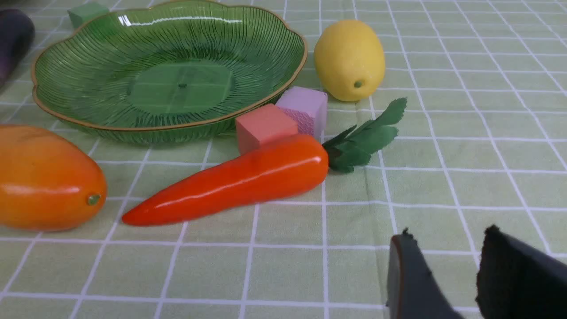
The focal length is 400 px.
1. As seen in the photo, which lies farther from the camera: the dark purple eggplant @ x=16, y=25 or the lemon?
the dark purple eggplant
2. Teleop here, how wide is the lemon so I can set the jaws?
2.4 inches
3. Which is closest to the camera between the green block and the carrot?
the carrot
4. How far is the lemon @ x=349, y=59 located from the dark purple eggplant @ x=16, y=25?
14.4 inches
